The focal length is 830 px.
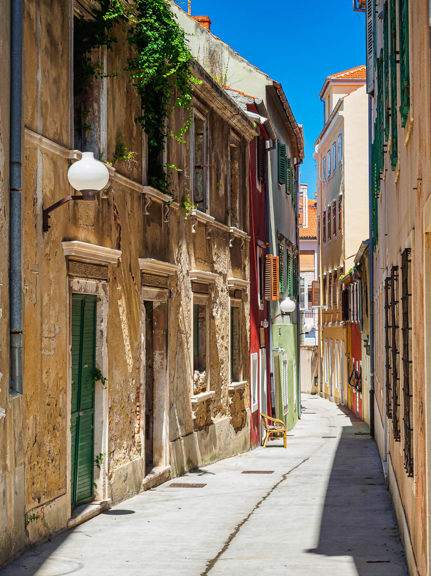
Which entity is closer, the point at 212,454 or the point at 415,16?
the point at 415,16

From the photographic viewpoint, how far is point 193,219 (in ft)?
46.9

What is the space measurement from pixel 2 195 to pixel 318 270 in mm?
39916

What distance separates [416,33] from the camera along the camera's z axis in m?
5.26

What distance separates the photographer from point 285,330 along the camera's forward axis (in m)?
27.4

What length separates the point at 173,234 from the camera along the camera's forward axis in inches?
517

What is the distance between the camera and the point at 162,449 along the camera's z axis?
12.4 m

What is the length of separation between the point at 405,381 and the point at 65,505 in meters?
3.82

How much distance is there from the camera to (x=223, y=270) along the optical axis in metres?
16.9

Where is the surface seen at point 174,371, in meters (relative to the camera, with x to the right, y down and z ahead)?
(-0.63, 1.30, 13.02)

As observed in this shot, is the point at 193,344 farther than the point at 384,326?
Yes

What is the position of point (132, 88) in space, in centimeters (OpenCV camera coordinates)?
(-111, -265, 1108)

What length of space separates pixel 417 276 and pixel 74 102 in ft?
18.4

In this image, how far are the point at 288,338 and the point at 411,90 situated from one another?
22.9 metres

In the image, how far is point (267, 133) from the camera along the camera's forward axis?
22957 millimetres

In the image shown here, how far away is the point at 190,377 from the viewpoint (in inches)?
550

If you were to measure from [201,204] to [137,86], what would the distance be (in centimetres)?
472

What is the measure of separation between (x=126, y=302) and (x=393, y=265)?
11.3 ft

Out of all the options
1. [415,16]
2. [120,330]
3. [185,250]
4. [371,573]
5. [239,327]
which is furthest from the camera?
[239,327]

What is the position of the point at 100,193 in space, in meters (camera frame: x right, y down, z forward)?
(-1.34, -1.10, 9.70)

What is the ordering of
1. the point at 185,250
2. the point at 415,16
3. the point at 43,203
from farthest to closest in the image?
1. the point at 185,250
2. the point at 43,203
3. the point at 415,16

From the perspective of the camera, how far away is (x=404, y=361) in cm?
660

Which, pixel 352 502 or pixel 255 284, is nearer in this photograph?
pixel 352 502
